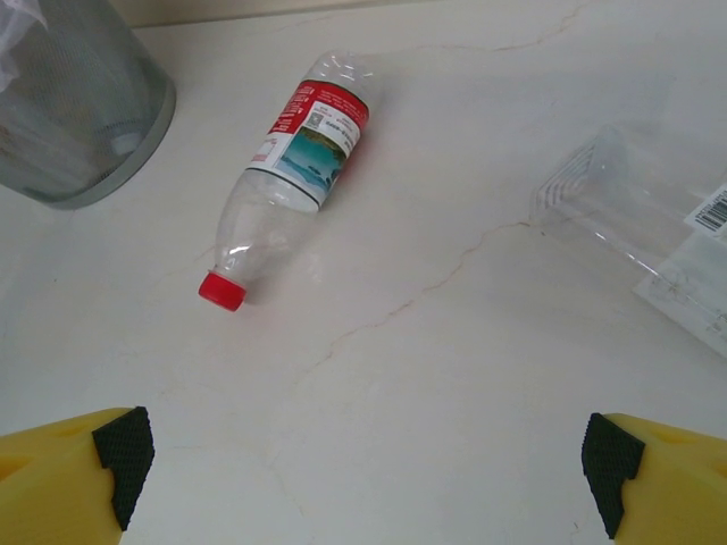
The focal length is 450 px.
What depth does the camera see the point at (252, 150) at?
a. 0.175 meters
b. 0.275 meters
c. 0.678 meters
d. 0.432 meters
d
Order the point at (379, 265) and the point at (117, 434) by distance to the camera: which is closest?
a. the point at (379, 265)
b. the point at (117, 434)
b
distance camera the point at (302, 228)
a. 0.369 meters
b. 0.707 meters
a
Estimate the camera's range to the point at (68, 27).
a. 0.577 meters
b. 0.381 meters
b
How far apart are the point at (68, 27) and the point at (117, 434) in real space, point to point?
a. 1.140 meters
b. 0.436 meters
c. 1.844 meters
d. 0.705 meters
b
